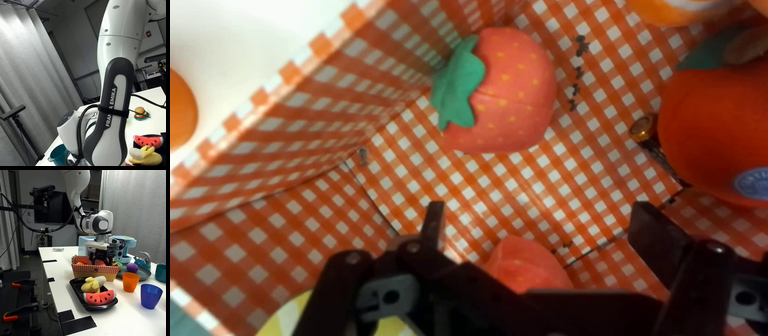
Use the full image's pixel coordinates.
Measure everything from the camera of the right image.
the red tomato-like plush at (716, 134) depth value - 124 millimetres
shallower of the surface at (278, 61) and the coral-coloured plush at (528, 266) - the coral-coloured plush at (528, 266)
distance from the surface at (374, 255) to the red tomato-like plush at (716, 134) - 157 millimetres
